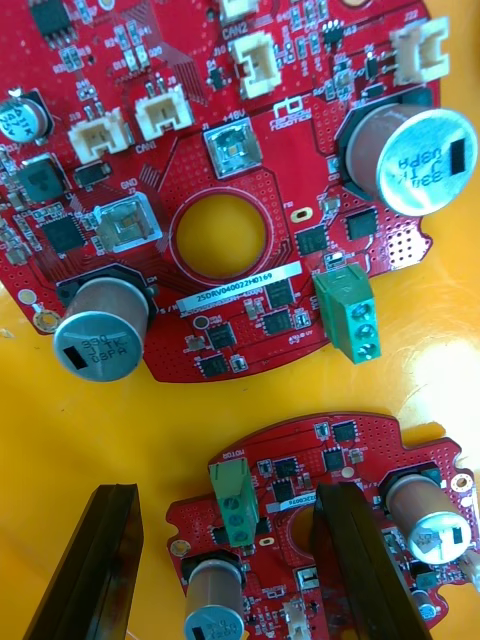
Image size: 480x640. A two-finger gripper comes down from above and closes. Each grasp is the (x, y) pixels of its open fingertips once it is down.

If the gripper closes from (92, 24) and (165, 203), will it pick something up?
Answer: Yes

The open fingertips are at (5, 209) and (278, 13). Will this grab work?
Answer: No

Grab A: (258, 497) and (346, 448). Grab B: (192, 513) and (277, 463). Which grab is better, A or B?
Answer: B

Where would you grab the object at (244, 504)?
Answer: [[182, 507], [292, 475]]

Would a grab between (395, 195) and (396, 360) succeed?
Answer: No

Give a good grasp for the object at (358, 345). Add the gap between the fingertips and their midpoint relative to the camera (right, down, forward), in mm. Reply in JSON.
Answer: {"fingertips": [[270, 324], [409, 288]], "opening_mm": 32, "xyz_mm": [24, -1, 87]}

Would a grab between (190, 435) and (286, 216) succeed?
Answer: No

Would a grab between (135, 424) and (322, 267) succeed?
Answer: No

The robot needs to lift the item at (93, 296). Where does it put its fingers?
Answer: [[10, 287], [195, 339]]

